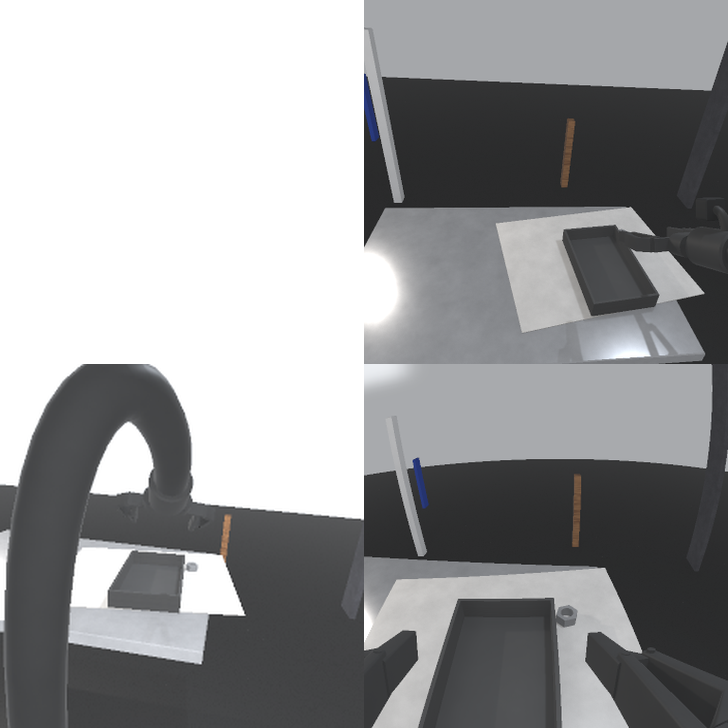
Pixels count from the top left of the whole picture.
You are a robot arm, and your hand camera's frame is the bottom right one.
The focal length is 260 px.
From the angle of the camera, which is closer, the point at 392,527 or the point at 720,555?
the point at 720,555

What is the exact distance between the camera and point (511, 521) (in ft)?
7.442

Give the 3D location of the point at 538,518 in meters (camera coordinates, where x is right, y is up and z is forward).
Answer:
(-0.068, 0.245, 2.315)

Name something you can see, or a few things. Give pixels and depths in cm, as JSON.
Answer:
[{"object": "nut", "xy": [567, 612], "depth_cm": 42.8}, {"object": "tray", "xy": [496, 670], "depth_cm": 33.0}]

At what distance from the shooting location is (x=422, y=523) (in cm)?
228.5

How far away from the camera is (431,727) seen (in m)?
0.234

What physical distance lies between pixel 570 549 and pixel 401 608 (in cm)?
150.4

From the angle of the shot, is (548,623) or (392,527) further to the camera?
(392,527)

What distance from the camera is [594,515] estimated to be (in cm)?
236.5

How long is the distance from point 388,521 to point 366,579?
7.427ft

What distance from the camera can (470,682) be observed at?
0.310 metres

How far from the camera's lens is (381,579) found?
505 millimetres

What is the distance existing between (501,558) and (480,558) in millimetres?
155

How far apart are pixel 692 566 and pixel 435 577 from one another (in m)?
1.703

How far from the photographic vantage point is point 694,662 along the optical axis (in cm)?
101.0

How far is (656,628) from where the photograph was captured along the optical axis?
1.212 m

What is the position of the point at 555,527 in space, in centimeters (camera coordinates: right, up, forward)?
(8.3, 16.0, 217.1)
